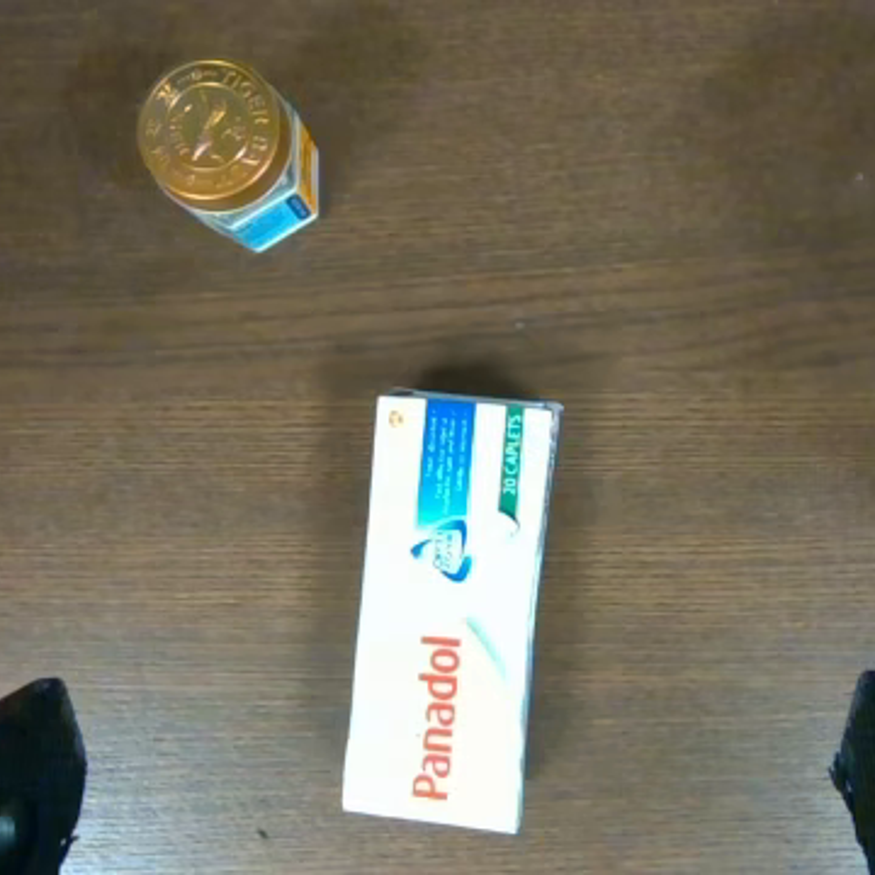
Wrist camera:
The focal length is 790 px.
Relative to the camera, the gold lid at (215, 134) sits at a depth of 0.207 m.
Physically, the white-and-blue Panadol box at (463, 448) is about 0.119 m in length.
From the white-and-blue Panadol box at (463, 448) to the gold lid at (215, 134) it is 0.107 m.
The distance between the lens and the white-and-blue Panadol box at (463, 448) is 0.223 m.
